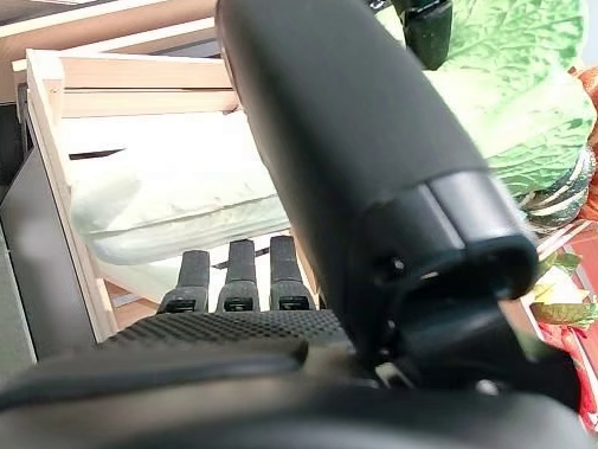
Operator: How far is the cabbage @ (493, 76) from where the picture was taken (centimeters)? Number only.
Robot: 20.2
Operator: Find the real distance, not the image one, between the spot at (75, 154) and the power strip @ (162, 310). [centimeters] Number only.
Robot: Not in frame
